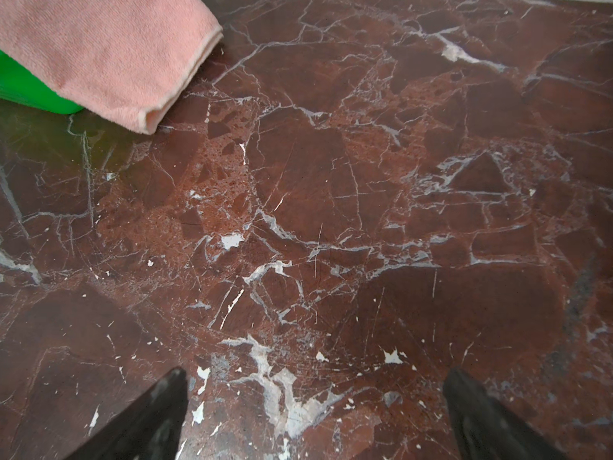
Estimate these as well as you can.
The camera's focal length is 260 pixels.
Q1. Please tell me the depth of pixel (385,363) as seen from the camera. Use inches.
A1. 7.0 inches

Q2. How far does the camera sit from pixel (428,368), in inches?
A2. 6.7 inches

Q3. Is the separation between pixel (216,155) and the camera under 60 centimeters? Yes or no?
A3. yes

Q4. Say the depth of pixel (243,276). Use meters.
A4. 0.220 meters

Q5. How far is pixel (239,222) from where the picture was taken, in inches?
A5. 9.5 inches

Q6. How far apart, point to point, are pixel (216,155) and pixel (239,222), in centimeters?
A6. 8.3 centimeters

